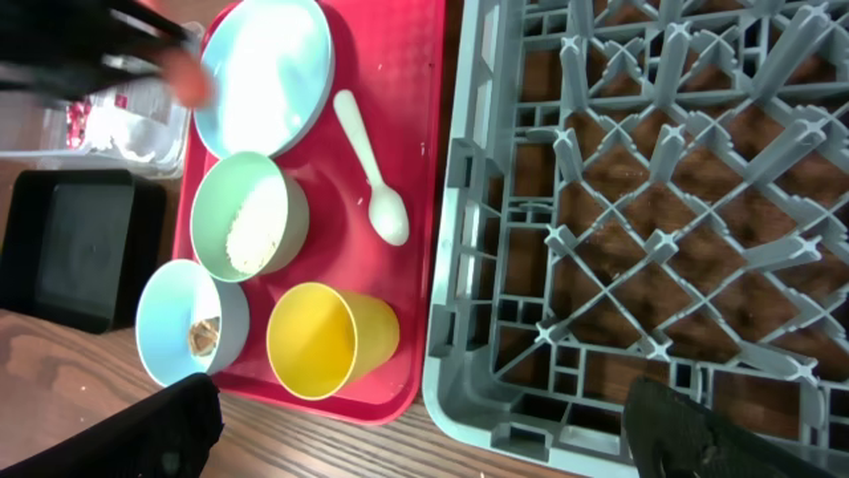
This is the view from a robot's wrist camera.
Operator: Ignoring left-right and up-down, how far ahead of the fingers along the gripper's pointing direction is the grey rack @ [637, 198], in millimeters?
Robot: 206mm.
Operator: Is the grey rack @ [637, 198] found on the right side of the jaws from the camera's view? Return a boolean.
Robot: True
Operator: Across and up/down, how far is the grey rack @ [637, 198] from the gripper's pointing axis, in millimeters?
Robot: 147mm to the right, 26mm down.
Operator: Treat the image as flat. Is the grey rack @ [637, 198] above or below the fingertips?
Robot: Above.
